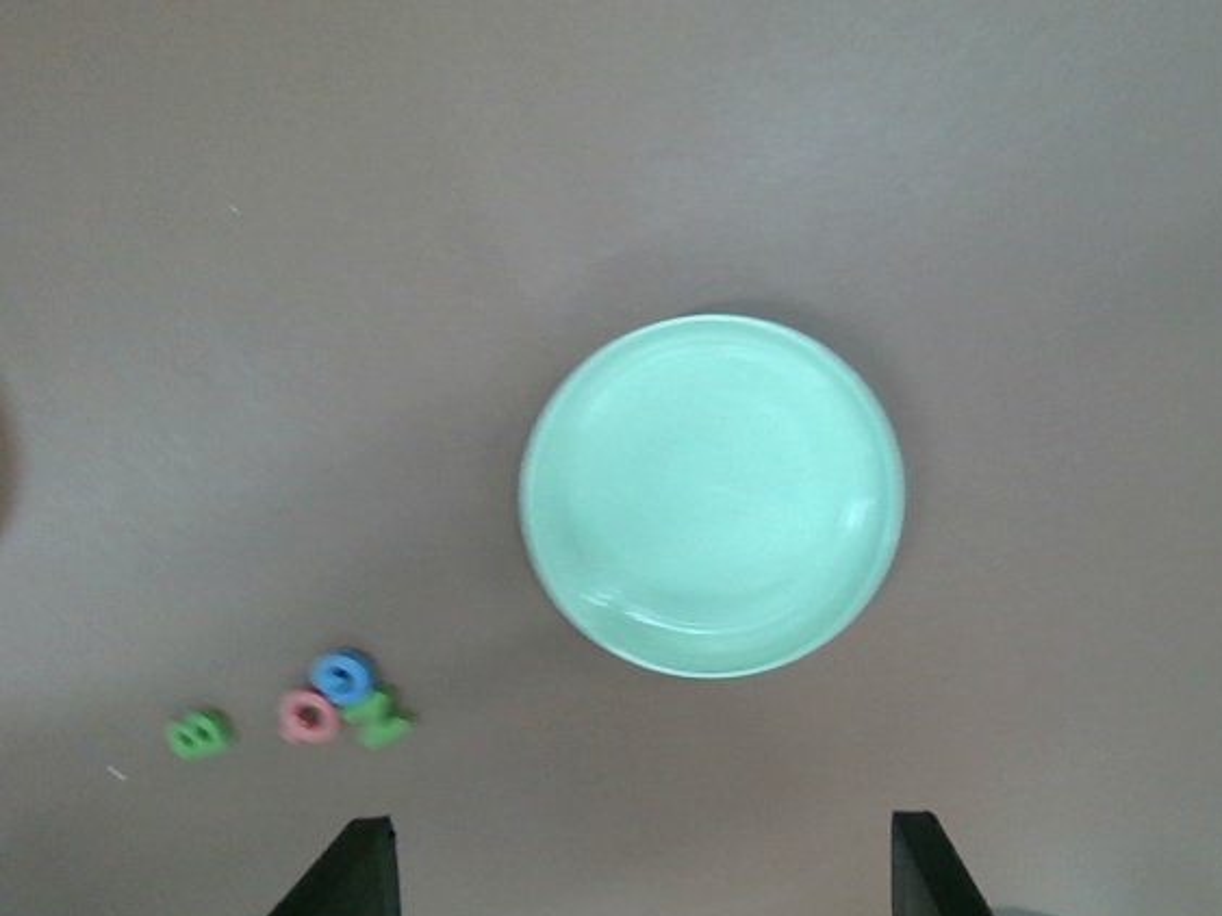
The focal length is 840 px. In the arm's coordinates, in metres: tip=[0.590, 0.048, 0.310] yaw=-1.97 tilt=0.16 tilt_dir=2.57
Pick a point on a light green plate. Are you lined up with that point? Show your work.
Light green plate: at (710, 472)
Going straight down, the gripper lands at: (690, 478)
Gap right in the picture ~ 0.011 m
Gap up in the picture ~ 0.004 m
Picture right, in the arm's axes = (cos(yaw), sin(yaw)) = (cos(-1.97), sin(-1.97)) = (-0.389, -0.921)
Picture up, in the arm's axes = (-sin(yaw), cos(yaw)) = (0.921, -0.389)
Move = gap right * picture right + gap up * picture up = 0.011 * (-0.389, -0.921) + 0.004 * (0.921, -0.389) = (-0.001, -0.012) m
Goal = tip + move = (0.590, 0.048) + (-0.001, -0.012) = (0.589, 0.036) m
Distance to move = sqrt((-0.001)**2 + (-0.012)**2) = 0.012 m
Lined up (within 0.02 m)? 0.012 < 0.02, so yes
